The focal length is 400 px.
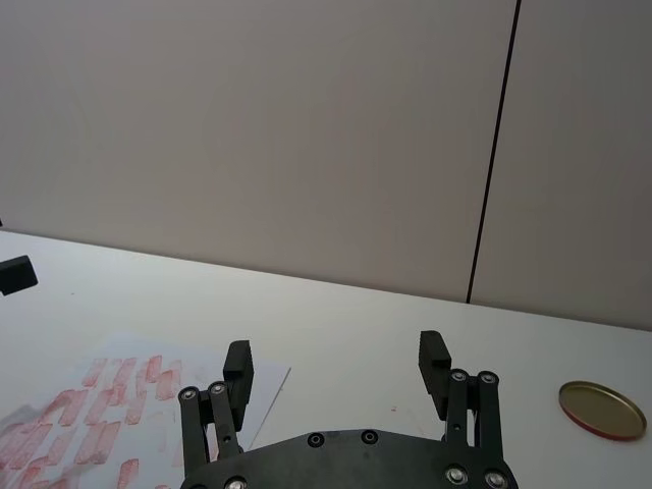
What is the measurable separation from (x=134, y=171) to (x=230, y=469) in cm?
59.4

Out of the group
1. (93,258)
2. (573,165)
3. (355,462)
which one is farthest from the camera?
(93,258)

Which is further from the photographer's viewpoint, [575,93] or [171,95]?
[171,95]

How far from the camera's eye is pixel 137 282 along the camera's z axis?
56.1cm

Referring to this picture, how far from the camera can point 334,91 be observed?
0.475 m

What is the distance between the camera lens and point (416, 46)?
17.02 inches

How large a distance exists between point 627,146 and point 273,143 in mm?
395

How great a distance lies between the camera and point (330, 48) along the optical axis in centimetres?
45.9

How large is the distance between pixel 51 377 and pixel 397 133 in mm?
447

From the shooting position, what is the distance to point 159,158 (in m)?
0.583

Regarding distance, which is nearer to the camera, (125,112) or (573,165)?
(573,165)

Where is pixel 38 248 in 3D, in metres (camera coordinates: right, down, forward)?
(-0.478, 0.005, 0.661)

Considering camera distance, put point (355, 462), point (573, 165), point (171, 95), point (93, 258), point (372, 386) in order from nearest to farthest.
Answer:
point (355, 462) → point (372, 386) → point (573, 165) → point (171, 95) → point (93, 258)

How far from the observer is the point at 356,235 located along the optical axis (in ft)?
1.755

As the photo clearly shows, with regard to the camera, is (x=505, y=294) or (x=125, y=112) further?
(x=125, y=112)

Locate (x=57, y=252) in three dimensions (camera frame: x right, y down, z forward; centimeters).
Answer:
(-43.7, 1.1, 64.9)

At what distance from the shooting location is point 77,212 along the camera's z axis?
0.670 m

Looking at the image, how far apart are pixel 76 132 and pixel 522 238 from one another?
64.9 centimetres

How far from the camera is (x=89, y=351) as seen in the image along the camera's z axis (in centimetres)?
42.4

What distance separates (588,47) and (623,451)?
0.366 metres

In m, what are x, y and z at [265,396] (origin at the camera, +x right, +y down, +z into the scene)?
(-0.056, 0.141, 0.372)

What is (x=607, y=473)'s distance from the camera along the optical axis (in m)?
0.302

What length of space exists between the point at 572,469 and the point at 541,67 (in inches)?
14.51
